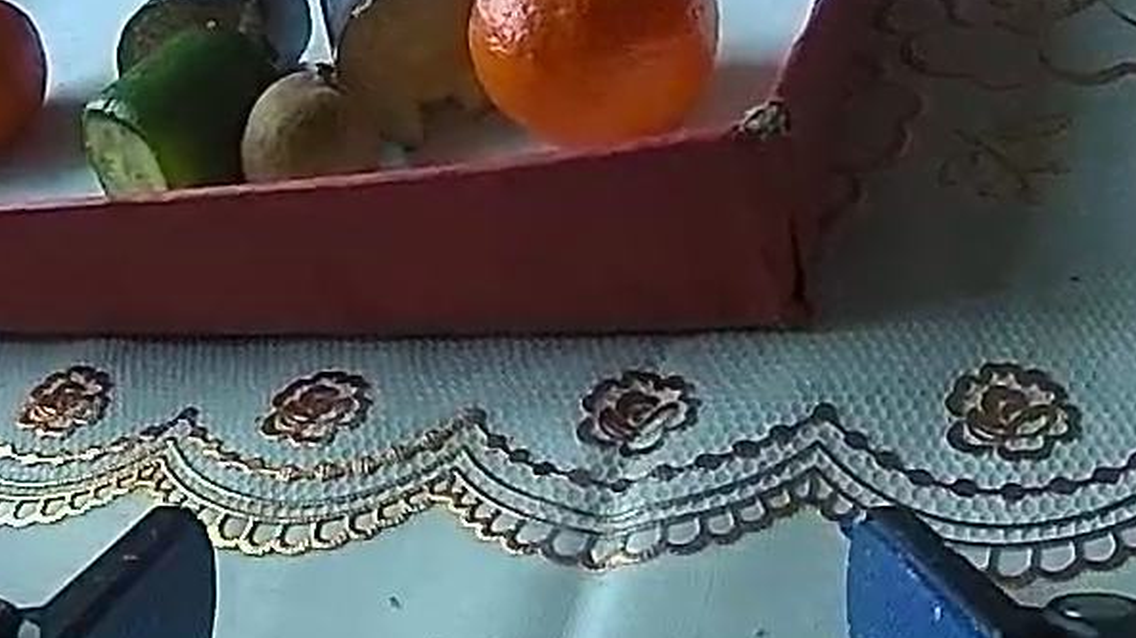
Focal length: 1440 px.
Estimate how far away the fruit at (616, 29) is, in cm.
25.1
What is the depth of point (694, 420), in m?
0.20
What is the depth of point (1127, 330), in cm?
18.9
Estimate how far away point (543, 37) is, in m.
0.24
